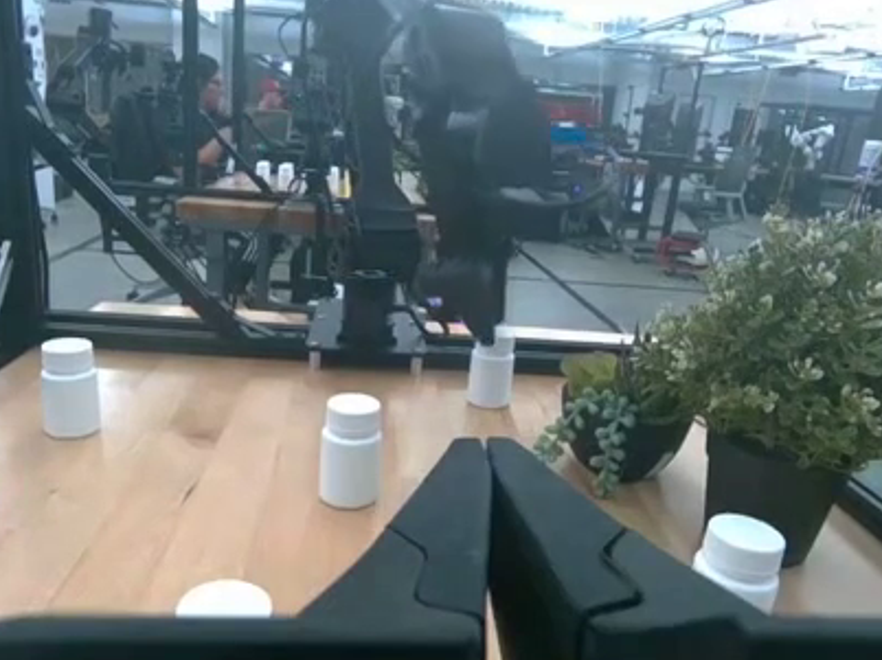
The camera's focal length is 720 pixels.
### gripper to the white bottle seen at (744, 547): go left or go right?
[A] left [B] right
B

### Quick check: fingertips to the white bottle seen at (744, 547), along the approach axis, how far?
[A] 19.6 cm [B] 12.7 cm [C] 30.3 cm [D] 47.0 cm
A

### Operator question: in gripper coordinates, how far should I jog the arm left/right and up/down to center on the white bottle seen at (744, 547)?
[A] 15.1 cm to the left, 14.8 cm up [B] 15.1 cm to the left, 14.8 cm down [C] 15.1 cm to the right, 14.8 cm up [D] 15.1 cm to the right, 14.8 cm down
D

